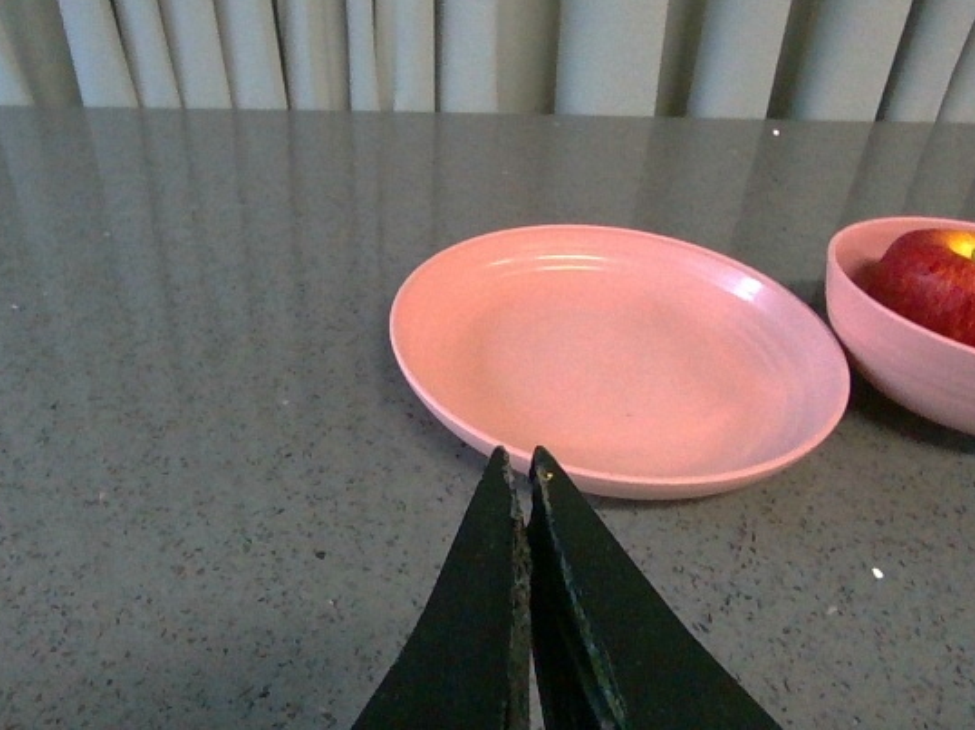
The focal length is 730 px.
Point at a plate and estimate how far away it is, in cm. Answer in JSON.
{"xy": [620, 359], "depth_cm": 33.1}
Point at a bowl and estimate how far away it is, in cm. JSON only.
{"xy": [932, 366], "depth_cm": 26.5}
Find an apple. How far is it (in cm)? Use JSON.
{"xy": [959, 281], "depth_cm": 28.8}
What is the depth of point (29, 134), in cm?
60.9
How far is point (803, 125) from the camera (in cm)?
67.6
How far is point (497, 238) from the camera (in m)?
0.39
